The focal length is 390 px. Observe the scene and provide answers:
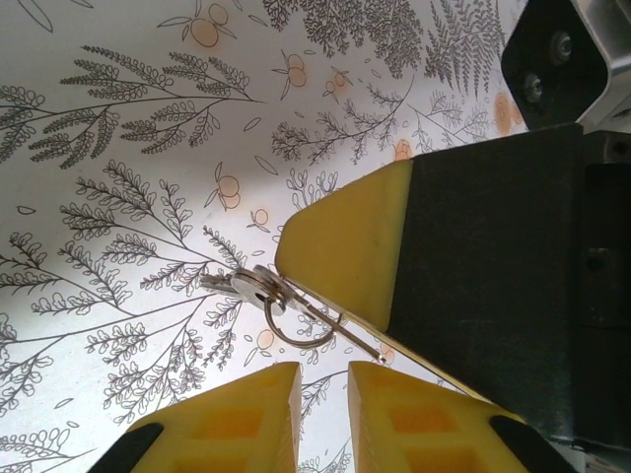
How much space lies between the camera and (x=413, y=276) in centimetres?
7.1

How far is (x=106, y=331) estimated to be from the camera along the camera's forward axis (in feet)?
0.417

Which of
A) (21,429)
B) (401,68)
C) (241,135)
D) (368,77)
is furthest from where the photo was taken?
(401,68)

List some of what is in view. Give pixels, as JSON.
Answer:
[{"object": "thin wire ring", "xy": [303, 345]}]

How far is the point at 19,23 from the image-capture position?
4.31 inches

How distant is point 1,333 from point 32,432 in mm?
32

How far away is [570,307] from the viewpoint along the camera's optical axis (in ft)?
0.217

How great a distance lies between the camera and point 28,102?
111 mm

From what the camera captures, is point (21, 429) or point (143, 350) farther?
point (143, 350)

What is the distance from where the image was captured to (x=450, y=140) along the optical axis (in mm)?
287

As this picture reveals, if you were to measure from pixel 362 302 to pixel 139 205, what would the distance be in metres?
0.097

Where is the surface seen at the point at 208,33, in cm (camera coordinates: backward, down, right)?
(-15.0, -8.0, -4.3)

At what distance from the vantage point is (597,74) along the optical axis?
10.1cm

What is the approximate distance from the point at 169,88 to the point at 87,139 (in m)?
0.035

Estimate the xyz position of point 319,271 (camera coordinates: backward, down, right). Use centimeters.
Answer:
(-8.3, 0.7, 0.0)

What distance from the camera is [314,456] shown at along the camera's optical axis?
195 mm

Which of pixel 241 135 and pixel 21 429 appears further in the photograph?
pixel 241 135

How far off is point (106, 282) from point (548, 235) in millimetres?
127
